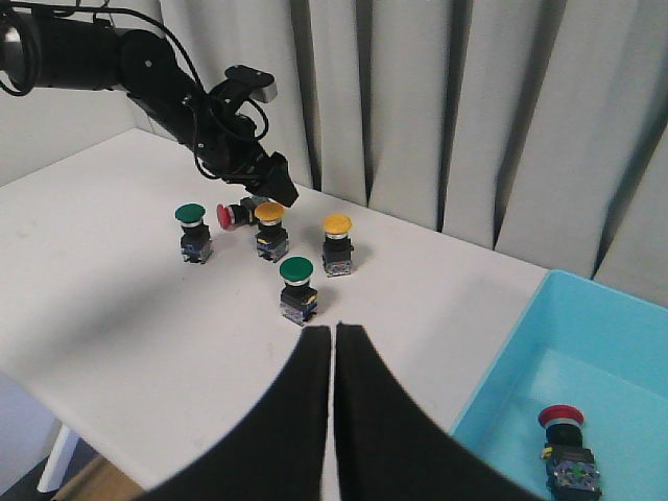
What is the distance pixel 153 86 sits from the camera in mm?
450

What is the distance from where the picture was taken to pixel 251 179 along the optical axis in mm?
569

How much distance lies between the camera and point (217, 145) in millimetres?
516

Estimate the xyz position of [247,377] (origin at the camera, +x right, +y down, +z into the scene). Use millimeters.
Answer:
(-89, 149, 552)

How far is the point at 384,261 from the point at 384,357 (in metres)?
0.17

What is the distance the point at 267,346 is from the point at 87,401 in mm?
191

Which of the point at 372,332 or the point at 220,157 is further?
the point at 372,332

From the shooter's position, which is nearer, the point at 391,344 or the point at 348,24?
the point at 391,344

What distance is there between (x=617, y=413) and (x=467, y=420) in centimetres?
20.2

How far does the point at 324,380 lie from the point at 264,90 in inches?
18.74

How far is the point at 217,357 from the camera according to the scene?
1.885ft

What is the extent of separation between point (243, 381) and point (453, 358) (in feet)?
0.75

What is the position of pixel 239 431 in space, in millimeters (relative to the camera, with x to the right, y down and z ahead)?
(-13, 27, 72)

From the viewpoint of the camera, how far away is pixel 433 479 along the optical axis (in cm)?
6.0

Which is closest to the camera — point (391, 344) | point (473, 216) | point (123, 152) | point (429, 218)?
point (391, 344)

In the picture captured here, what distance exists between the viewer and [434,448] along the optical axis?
0.225 feet

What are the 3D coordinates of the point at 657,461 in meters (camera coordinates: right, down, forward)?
(0.295, 0.202, 0.466)

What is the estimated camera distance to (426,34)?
58.7cm

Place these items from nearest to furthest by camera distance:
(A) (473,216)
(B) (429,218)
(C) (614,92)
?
(C) (614,92)
(A) (473,216)
(B) (429,218)

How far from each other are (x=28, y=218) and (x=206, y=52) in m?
0.38

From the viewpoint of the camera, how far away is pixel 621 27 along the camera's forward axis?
18.58 inches

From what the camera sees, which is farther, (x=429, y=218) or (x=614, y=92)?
(x=429, y=218)

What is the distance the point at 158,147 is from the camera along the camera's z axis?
96.9cm
